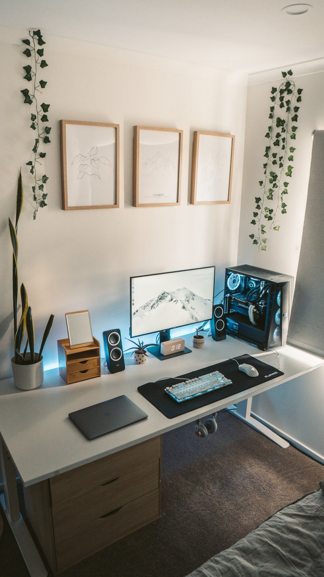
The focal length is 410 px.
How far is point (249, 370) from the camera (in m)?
2.135
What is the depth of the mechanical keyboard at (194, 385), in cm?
198.3
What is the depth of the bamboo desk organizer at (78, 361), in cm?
204.1
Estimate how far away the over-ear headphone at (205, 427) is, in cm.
208.4
